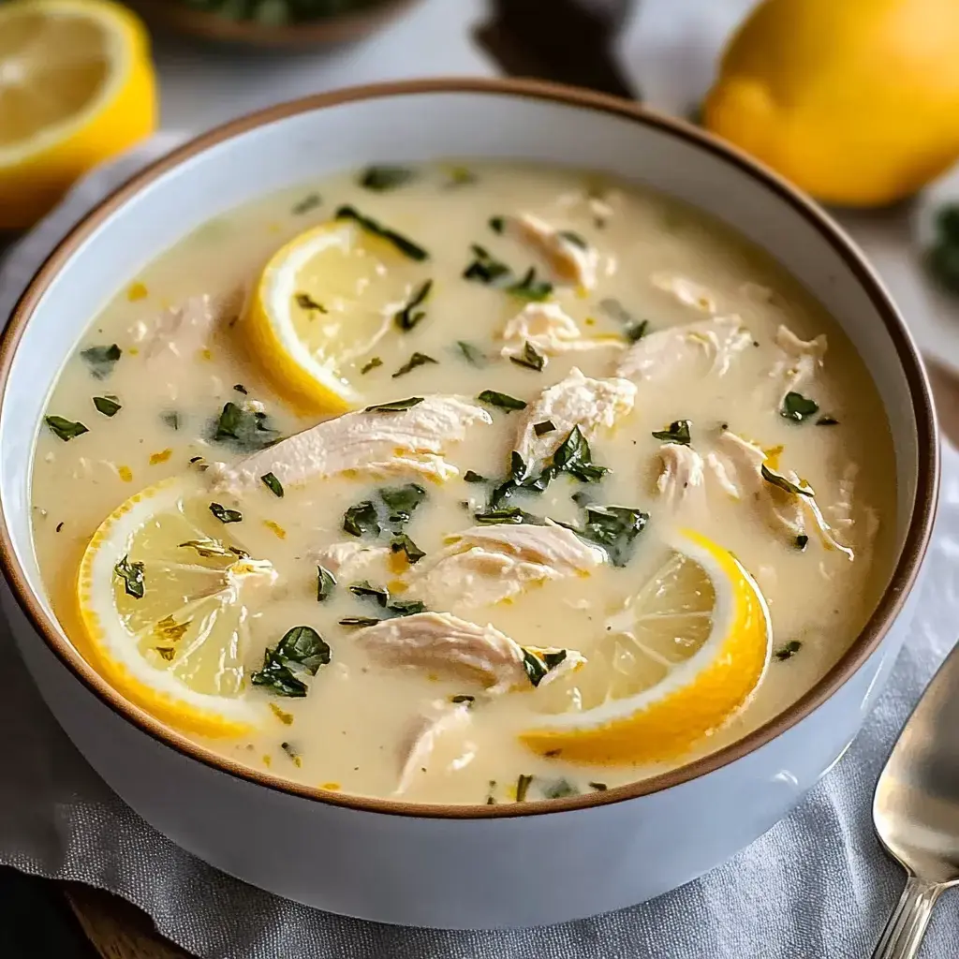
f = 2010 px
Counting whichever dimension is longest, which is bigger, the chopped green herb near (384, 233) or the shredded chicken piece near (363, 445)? The shredded chicken piece.
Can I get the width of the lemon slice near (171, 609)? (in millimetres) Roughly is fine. Roughly 45 mm.
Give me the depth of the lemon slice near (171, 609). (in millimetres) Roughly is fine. Roughly 362 mm.
